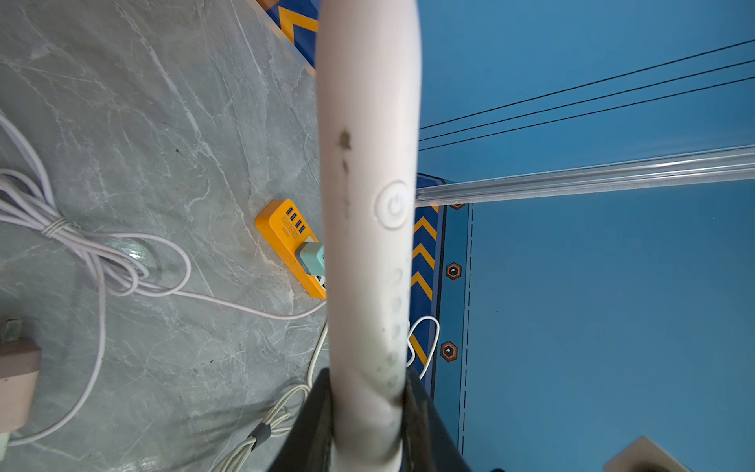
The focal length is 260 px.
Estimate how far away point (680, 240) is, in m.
0.524
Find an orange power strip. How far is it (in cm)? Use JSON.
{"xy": [284, 228], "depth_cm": 35.1}
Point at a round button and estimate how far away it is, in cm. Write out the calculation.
Location: (394, 199)
Edge pixels: (393, 182), (393, 229)
Span in the image = 229 − 182 = 47 px
Actual span ≈ 1.0 cm
Distance from the camera = focal length × actual span / span in the image = 260 × 1.0 / 47 = 5.5 cm
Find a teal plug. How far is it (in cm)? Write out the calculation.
Location: (310, 253)
Edge pixels: (309, 241), (311, 275)
Span in the image = √((311 − 309)² + (275 − 241)²) = 34 px
Actual span ≈ 4.4 cm
Distance from the camera = focal length × actual span / span in the image = 260 × 4.4 / 34 = 33.6 cm
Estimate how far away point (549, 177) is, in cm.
65.4
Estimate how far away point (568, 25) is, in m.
0.352
